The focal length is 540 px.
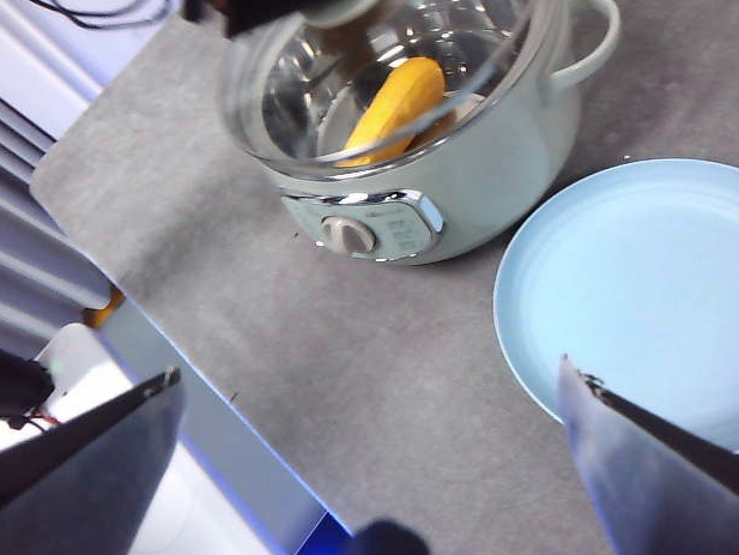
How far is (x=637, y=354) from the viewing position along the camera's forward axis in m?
0.342

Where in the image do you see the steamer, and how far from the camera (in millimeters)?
(488,174), 344 millimeters

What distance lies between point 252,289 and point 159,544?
0.226 meters

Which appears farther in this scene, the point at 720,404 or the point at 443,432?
the point at 443,432

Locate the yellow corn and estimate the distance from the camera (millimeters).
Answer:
[392, 108], 410 millimeters

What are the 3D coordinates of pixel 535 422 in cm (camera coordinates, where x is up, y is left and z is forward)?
(-9.6, -11.0, 35.5)

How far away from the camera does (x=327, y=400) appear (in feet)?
1.398

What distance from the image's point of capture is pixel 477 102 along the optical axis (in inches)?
12.49

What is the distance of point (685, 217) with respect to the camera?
36.6 cm

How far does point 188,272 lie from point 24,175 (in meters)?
1.111

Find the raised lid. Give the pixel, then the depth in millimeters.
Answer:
[283,100], 432 millimeters

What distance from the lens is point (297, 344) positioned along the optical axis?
46.2cm

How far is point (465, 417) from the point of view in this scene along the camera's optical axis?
1.233 feet

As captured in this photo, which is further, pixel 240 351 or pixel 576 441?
pixel 240 351

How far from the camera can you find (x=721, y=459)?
8.9 centimetres

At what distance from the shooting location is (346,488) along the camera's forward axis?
1.274 feet

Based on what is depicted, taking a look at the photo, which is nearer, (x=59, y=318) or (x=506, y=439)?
(x=506, y=439)

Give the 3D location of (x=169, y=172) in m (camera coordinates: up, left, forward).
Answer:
(0.125, 0.238, 0.647)

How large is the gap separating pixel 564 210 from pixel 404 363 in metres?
0.165

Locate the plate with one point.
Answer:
[637,293]

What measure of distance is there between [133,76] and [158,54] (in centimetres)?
4.8
